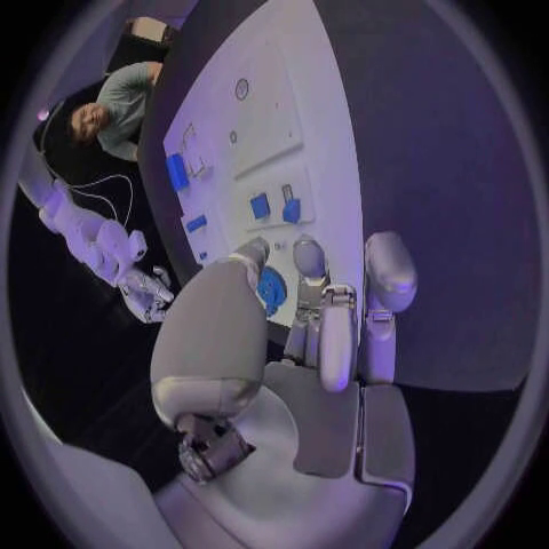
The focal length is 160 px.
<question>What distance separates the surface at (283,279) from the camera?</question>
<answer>9 inches</answer>
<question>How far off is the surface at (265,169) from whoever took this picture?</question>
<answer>7 inches</answer>
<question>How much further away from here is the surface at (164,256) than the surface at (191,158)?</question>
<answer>15 inches</answer>
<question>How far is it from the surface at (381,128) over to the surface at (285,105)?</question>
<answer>4 inches</answer>
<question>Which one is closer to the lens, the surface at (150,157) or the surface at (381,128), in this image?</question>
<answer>The surface at (381,128)</answer>
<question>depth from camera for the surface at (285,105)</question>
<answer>5 inches</answer>
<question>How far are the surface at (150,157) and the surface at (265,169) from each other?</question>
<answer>19 inches</answer>
